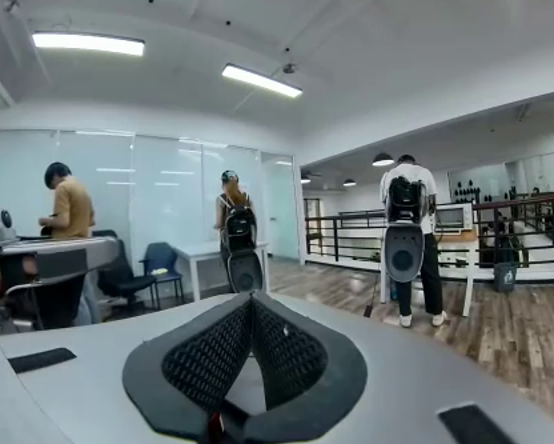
Prompt: Estimate how far the surface at (248, 70) lies from the surface at (333, 68) in the physical scene.
Response: Around 2.01 m

Prompt: Given the surface at (115, 88) and the surface at (333, 68), return the one closer to the camera.
Response: The surface at (115, 88)

Prompt: How distant is the surface at (208, 11) from the surface at (187, 132)?
Response: Around 1.87 m

Prompt: Has the surface at (187, 132) got more than 2 m of space between it and the camera? (Y/N)
Response: Y

Prompt: Give an estimate of the distance between the surface at (192, 128) and the surface at (93, 152).
Response: Around 1.60 m

Prompt: depth from camera for the surface at (192, 128)
Response: Around 2.92 m

Prompt: distance from camera to the surface at (93, 152)?
Response: Around 2.01 m

Prompt: What depth does the camera see the surface at (208, 11) at?
Response: Around 1.71 m

